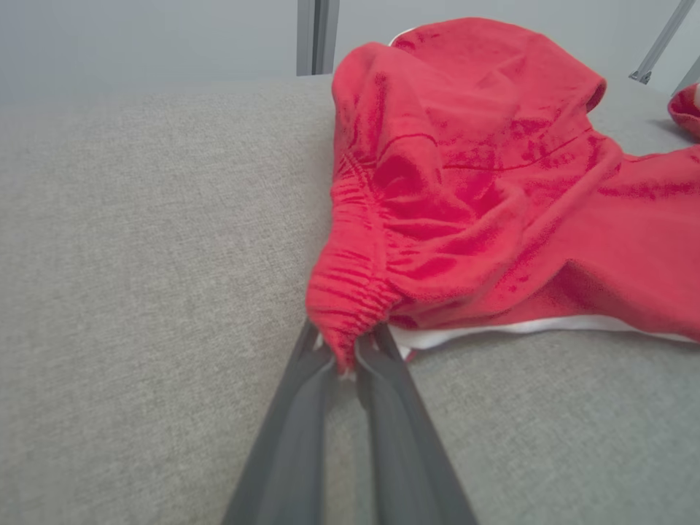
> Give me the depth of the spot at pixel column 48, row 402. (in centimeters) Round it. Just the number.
10
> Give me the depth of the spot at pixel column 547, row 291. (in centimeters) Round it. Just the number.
15
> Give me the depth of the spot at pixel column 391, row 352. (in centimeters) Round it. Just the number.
9
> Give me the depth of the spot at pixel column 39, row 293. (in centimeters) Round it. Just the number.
13
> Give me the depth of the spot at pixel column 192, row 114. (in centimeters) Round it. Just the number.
24
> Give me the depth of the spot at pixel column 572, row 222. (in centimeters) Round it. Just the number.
17
